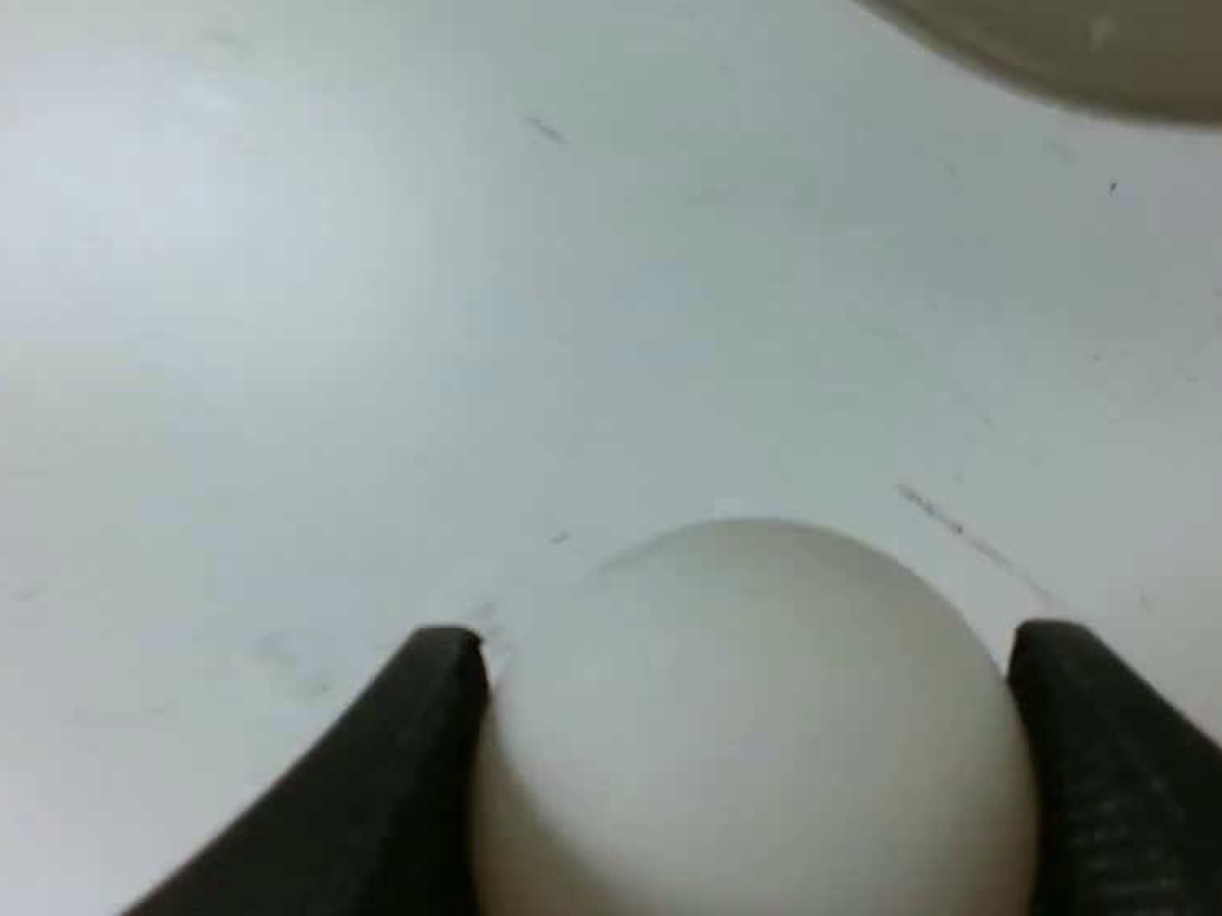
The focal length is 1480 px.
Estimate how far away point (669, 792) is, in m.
0.08
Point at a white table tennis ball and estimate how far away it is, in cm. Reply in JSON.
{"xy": [753, 758], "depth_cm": 8.1}
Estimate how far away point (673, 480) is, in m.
0.18
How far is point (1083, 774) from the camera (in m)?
0.10
